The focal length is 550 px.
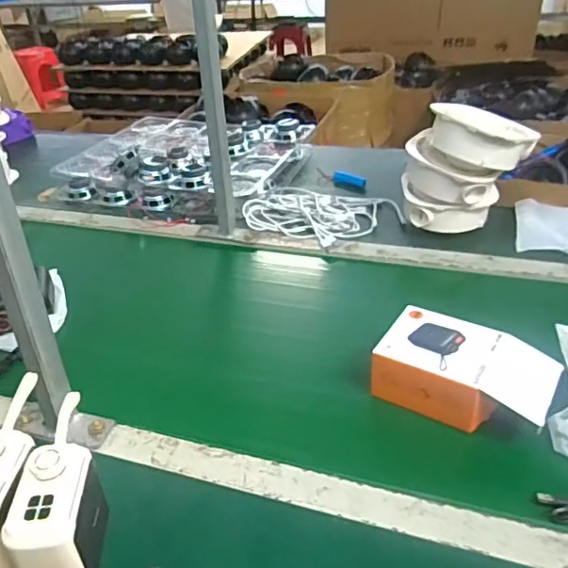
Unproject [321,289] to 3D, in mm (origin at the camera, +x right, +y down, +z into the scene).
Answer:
(56, 8, 843)

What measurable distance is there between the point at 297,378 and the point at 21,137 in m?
1.139

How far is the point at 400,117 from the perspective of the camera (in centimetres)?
221.7

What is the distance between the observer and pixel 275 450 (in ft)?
2.509

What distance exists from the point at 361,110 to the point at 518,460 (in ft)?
5.371

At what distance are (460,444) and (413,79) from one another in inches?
88.26

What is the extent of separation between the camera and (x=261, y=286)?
0.863 meters

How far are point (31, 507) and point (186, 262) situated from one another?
60.5 centimetres

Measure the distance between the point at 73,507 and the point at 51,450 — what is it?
48mm

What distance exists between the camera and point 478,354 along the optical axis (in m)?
0.583

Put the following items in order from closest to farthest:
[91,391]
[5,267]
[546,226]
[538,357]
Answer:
[5,267]
[538,357]
[91,391]
[546,226]

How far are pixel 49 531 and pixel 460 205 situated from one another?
69.8 centimetres

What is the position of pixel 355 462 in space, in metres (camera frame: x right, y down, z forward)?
(0.092, 0.231, 0.722)

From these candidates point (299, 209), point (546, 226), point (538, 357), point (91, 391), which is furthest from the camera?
point (299, 209)

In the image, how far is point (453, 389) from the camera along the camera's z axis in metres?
0.559

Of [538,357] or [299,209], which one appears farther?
[299,209]

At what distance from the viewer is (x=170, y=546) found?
470 mm

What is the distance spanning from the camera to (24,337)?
1.661ft

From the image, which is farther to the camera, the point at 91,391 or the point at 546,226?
the point at 546,226

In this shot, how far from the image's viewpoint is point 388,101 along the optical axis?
2.096 meters

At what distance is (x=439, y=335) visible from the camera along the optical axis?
611 millimetres

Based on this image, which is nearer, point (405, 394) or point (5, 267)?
point (5, 267)

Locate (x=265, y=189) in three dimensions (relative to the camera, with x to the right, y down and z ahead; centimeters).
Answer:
(-3.7, -18.1, 106.2)
